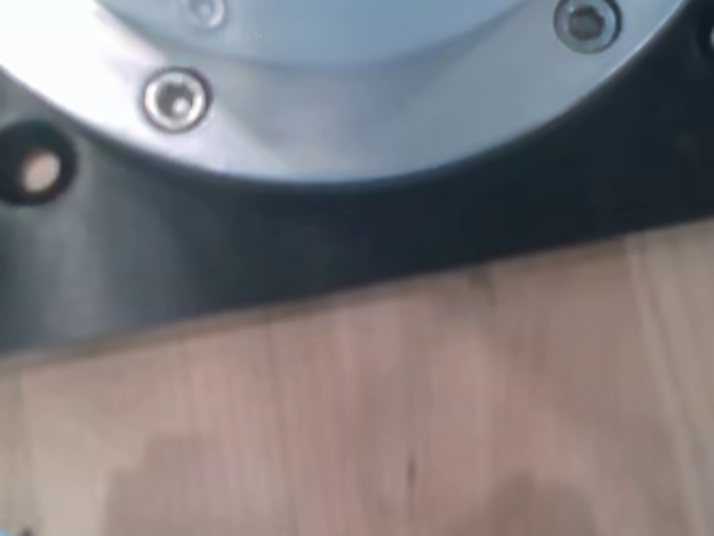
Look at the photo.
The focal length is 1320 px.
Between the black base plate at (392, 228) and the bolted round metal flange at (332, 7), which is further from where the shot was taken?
the black base plate
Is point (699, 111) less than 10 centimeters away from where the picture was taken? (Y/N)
N
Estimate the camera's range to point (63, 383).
18.3 centimeters
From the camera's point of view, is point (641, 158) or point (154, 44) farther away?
point (641, 158)
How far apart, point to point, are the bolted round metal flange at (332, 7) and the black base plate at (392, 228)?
5.2 centimeters
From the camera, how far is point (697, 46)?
16.4 centimeters
